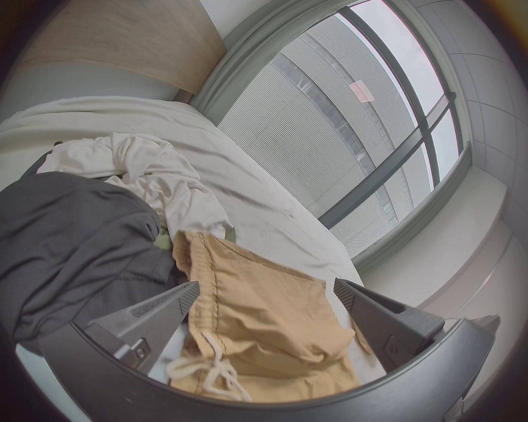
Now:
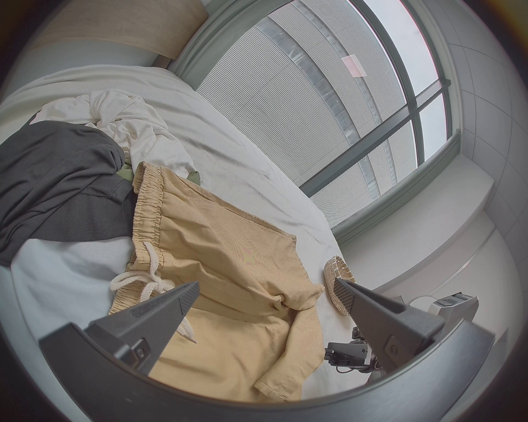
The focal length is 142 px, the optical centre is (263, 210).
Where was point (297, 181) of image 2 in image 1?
[315, 213]
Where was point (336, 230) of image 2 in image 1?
[356, 260]
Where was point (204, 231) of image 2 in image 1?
[261, 314]
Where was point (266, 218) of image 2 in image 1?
[297, 266]
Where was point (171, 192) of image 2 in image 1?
[220, 269]
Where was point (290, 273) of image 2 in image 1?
[322, 322]
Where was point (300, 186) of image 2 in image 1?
[320, 218]
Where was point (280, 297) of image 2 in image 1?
[323, 356]
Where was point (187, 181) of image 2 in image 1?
[226, 242]
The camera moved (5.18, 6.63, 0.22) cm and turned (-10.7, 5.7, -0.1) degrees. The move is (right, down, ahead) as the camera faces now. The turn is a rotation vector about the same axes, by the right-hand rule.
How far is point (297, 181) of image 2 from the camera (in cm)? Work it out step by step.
Match in image 1: (315, 213)
Lens distortion: small
Without the rotation = (315, 213) rotated by (10.7, -5.7, 0.1) degrees = (300, 187)
Shift in y = 187 − 181 = 6 px, too small to triangulate
Depth by eye ≈ 144.3 cm
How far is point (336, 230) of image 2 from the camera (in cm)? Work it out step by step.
Match in image 1: (356, 260)
Lens distortion: too large to triangulate
Depth by eye ≈ 169.5 cm
